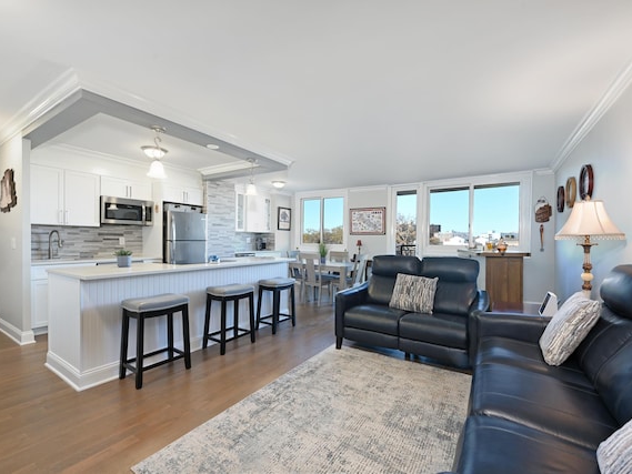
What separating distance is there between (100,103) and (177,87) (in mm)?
640

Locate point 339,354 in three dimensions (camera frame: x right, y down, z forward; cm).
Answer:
(24, 122, 322)

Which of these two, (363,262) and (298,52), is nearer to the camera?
(298,52)

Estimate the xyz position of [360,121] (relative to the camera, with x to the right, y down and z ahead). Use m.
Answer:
(0.45, -1.18, 3.18)

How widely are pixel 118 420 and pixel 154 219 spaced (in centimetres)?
373

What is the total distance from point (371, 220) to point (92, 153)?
17.1 feet

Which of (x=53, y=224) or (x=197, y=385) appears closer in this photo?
(x=197, y=385)

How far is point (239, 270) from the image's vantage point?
12.9 ft

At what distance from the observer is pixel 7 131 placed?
11.4 feet

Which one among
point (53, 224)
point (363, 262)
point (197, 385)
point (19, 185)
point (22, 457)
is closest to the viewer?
point (22, 457)

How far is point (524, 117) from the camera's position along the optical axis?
3056 mm

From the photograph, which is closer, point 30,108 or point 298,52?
point 298,52

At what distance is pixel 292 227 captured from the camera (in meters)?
8.18

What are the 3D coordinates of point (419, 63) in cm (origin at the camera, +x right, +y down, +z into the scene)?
(71, -119, 213)

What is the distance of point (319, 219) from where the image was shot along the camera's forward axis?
7.82m

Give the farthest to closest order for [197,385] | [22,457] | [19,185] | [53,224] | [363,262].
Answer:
1. [363,262]
2. [53,224]
3. [19,185]
4. [197,385]
5. [22,457]

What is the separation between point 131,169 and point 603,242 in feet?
19.8

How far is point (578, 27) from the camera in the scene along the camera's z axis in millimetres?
1776

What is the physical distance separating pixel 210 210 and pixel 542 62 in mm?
5201

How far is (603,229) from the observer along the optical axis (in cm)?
232

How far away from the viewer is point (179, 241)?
404 cm

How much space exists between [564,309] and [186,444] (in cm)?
253

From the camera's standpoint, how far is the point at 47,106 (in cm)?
271
